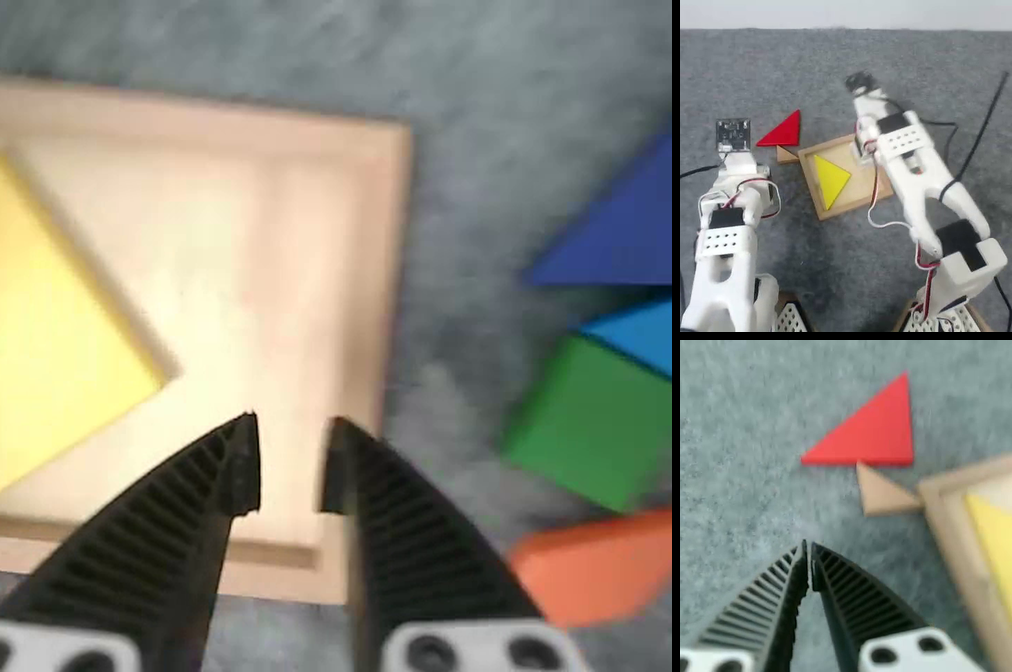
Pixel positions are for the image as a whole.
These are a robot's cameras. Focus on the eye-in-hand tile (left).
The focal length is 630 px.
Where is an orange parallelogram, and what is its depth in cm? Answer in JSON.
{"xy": [606, 561], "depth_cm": 16.3}
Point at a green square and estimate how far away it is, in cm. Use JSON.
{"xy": [592, 422], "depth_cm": 15.6}
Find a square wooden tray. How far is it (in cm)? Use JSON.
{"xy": [132, 115], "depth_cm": 15.0}
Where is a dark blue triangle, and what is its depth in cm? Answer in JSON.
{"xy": [655, 210], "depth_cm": 15.1}
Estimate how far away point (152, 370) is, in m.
0.157
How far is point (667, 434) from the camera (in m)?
0.158
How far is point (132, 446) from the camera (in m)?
0.164
